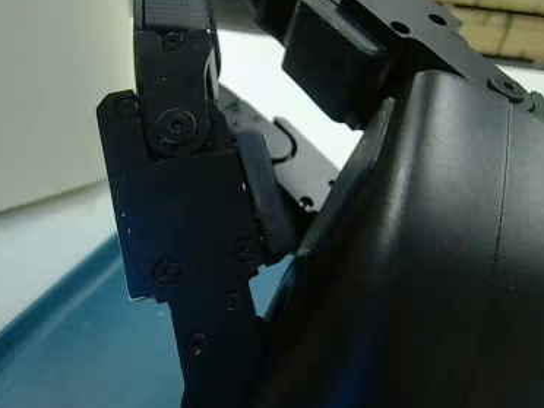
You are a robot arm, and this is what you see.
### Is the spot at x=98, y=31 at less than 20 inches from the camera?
Yes

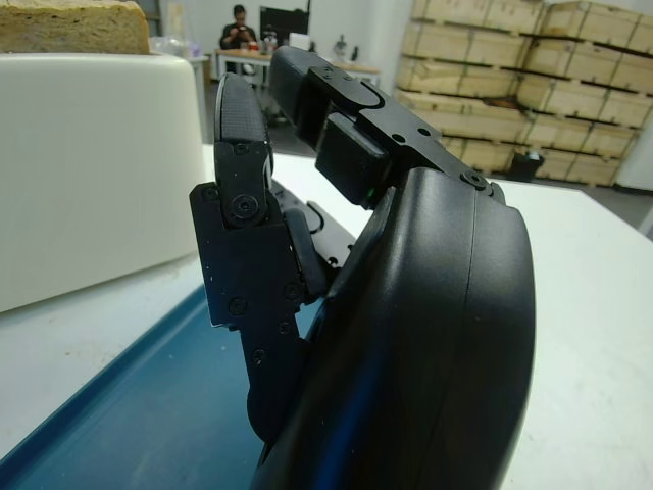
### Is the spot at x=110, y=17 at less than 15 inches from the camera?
Yes

